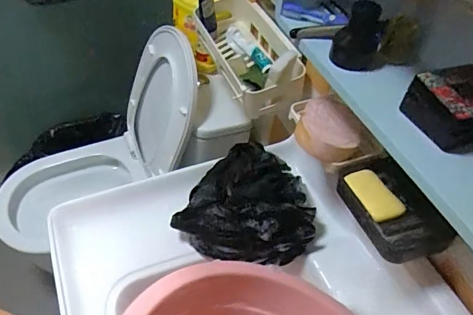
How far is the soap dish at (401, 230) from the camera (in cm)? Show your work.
Opposite edges: (354, 165), (428, 255)
True span ≈ 15.1 cm
Span in pixels = √((428 − 354)² + (255 − 165)²) = 117 px
Focal length ≈ 410 px
Distance from the camera = focal length × true span / span in pixels = 410 × 15.1 / 117 = 52.9 cm
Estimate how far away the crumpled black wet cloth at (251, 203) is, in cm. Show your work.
Opposite edges: (205, 173), (297, 257)
True span ≈ 19.2 cm
Span in pixels = √((297 − 205)² + (257 − 173)²) = 125 px
Distance from the camera = focal length × true span / span in pixels = 410 × 19.2 / 125 = 63.0 cm
